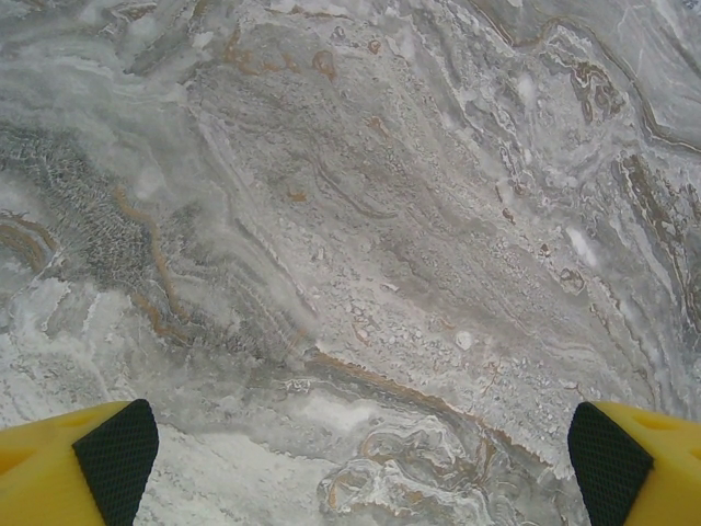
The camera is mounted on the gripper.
Of the point at (352,163) and the point at (170,75), the one farther from the camera is the point at (352,163).
Of the point at (318,502) and the point at (548,60), the one farther from the camera is the point at (548,60).
Of the point at (144,447) and the point at (681,504), the one farther from the camera is the point at (144,447).
The distance from the camera to the point at (103,412) comes out to 8.2 centimeters.
